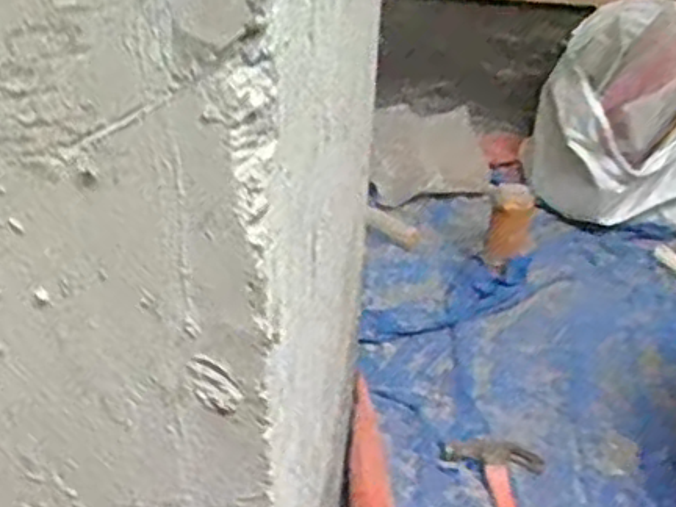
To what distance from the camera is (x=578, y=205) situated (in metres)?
1.573

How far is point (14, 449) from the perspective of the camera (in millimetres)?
391

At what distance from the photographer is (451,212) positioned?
1606 mm

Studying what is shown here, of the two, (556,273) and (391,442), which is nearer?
(391,442)

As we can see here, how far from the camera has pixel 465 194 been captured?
1656mm

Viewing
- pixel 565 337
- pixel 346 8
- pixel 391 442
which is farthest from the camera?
pixel 565 337

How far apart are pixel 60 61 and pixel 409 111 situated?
1.465 metres

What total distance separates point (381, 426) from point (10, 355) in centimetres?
79.6

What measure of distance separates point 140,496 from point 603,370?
1040mm

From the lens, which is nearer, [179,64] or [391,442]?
[179,64]

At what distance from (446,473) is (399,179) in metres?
0.657

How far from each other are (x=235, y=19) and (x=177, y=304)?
0.372 feet

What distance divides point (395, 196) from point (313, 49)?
90.3 cm

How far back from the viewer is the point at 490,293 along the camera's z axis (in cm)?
136.6

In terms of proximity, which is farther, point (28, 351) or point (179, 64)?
point (28, 351)

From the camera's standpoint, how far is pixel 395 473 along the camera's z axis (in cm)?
107.3

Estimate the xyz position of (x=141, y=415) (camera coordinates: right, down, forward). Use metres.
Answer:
(-0.081, 0.066, 0.359)

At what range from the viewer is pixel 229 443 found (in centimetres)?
36.0

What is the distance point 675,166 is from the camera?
59.41 inches

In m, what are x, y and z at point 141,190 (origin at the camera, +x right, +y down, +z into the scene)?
(-0.063, -0.020, 0.284)

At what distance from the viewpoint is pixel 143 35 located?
0.815ft

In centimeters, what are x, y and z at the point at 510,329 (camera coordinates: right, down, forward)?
(26.3, 11.6, 134.8)

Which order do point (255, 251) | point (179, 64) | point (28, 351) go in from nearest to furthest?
point (179, 64) → point (255, 251) → point (28, 351)
